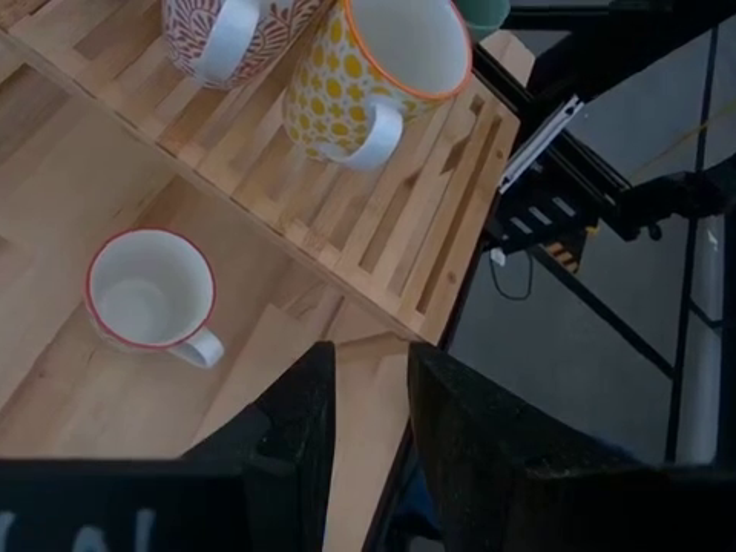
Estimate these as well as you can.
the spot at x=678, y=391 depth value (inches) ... 92.9
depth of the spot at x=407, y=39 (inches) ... 11.2
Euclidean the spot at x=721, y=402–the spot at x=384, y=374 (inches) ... 101.3
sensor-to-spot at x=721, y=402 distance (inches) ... 96.0
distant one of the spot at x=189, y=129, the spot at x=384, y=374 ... spot at x=384, y=374
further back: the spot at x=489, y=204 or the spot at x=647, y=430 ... spot at x=647, y=430
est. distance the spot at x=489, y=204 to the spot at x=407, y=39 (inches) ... 7.1
